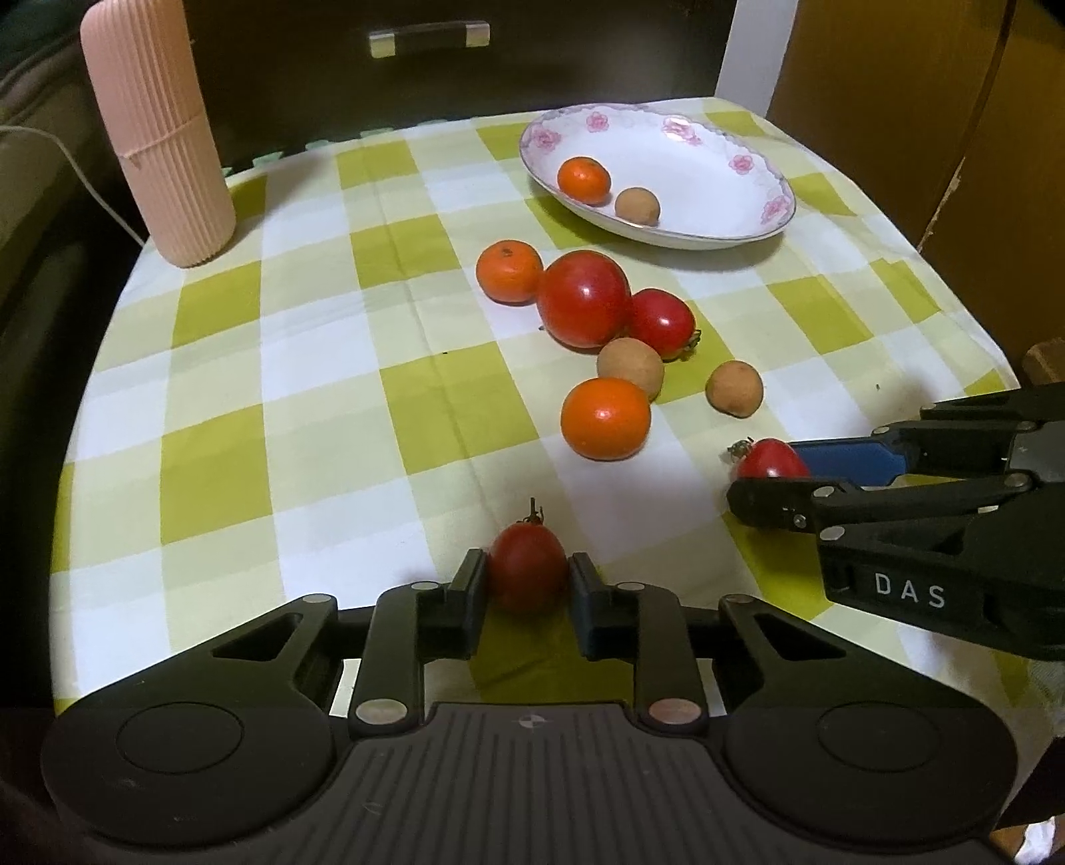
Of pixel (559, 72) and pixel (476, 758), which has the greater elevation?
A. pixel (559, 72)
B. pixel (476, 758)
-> B. pixel (476, 758)
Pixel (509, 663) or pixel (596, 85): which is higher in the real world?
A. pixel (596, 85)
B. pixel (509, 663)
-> A. pixel (596, 85)
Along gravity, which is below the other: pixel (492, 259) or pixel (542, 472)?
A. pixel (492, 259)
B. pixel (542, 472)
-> B. pixel (542, 472)
